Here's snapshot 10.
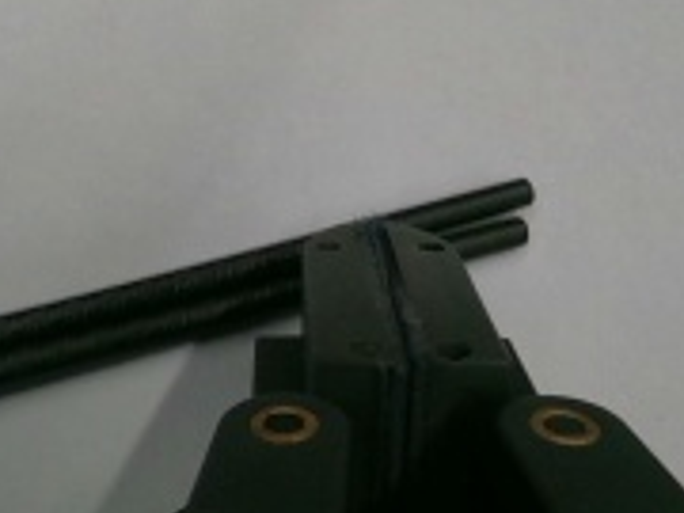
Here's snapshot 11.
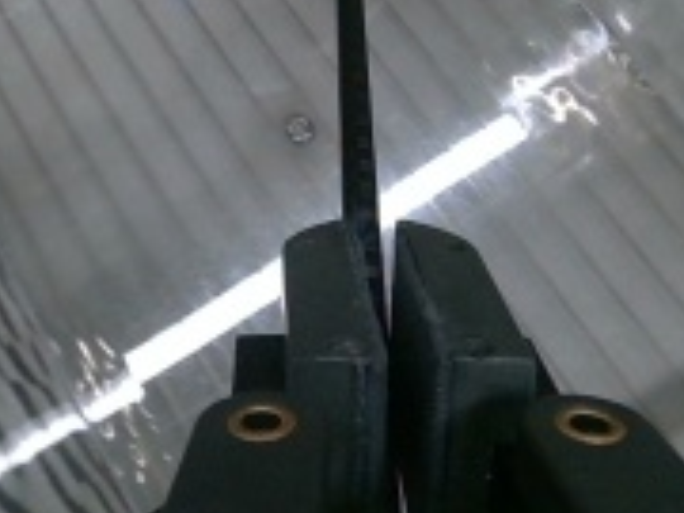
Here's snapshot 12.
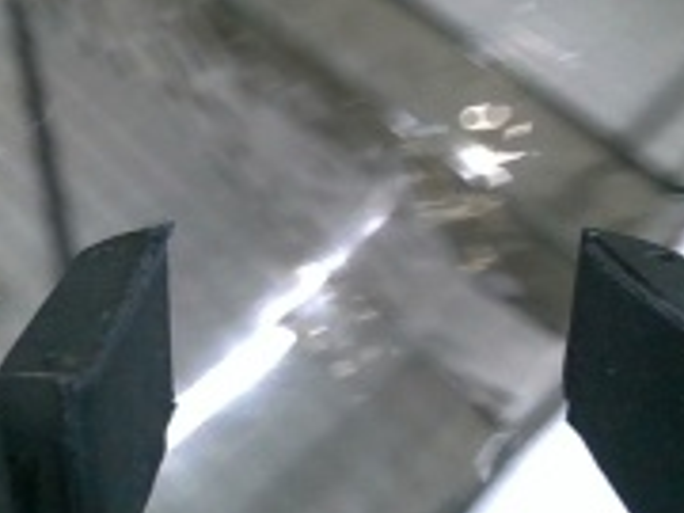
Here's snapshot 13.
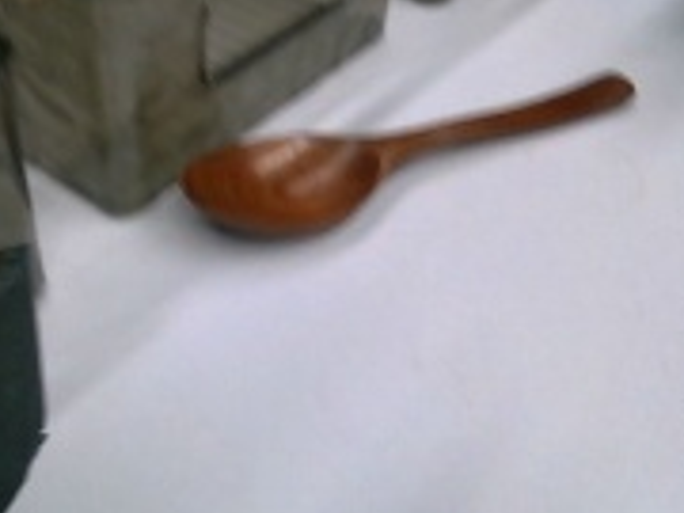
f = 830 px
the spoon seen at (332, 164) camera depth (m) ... 0.253
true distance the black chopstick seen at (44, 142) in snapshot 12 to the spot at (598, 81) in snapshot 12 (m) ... 0.182
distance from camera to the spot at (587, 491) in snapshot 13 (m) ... 0.204
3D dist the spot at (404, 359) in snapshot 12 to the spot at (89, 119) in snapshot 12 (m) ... 0.124
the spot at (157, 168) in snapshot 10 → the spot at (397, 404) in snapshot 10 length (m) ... 0.065
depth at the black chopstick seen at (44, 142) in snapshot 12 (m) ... 0.251
